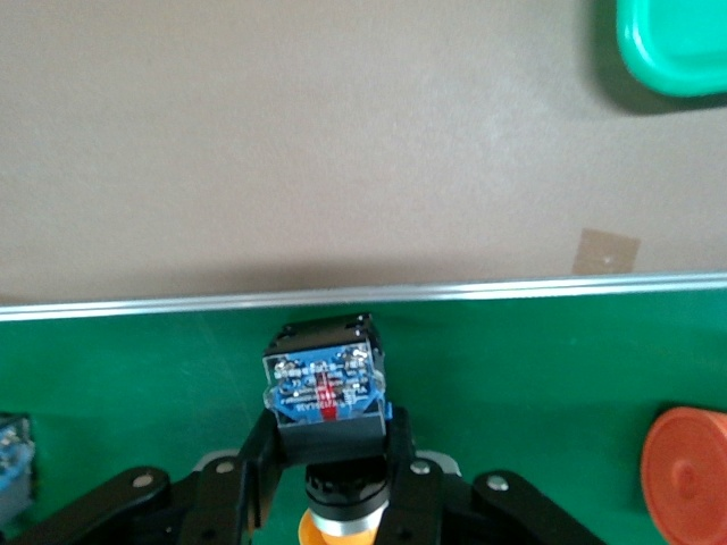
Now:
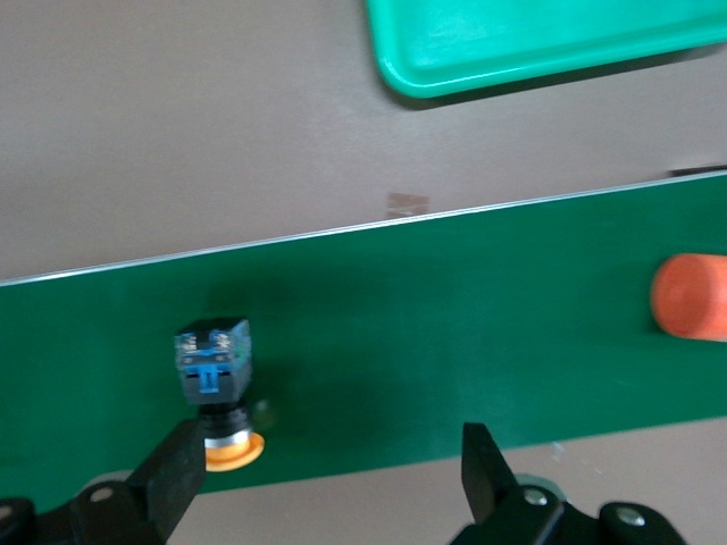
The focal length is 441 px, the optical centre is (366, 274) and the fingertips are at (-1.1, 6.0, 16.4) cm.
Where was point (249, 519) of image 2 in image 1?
out of view
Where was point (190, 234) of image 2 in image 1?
[299, 259]
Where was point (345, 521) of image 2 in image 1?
out of view
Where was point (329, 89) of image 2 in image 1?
[521, 74]
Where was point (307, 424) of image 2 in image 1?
out of view
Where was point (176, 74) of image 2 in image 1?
[309, 35]
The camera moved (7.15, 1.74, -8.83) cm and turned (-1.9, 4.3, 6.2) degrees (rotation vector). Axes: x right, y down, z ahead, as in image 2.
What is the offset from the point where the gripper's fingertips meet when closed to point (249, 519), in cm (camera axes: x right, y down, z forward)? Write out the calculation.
Same point in image 1: out of view, so can't triangulate
Depth: about 35.5 cm
Right of the camera: about -9.5 cm
Down from the camera: about 20.0 cm
Offset = (right, down, depth) - fingertips = (-9.5, 20.0, 35.5) - (-1.1, 6.0, 16.4) = (-8.4, 14.0, 19.1) cm
Is that point where the fingertips would close? no
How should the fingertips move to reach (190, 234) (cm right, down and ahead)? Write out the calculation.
Same point in image 1: (299, 259)
Lens distortion: small
Without the rotation = (299, 259) rotated by (1.9, -4.3, -6.2) degrees = (263, 253)
Shift in x = 263 - 190 = 73 px
Pixels from centre = 263 - 366 = -103 px
Depth = (focal length * move right - pixels from centre * move ahead) / shift = (441 * 7.15 - (-103) * (-8.83)) / 73 = (3153.15 - 909.49) / 73 = 2243.66 / 73 = 30.7 cm
Right of the camera = (x - centre x) * depth / focal length = (190 - 366) * 30.7 / 441 = -12.3 cm
Down from the camera = (y - centre y) * depth / focal length = (234 - 274) * 30.7 / 441 = -2.8 cm
Offset = (right, down, depth) - fingertips = (-12.3, -2.8, 30.7) - (-1.1, 6.0, 16.4) = (-11.2, -8.8, 14.3) cm
Is that point where the fingertips would close? no
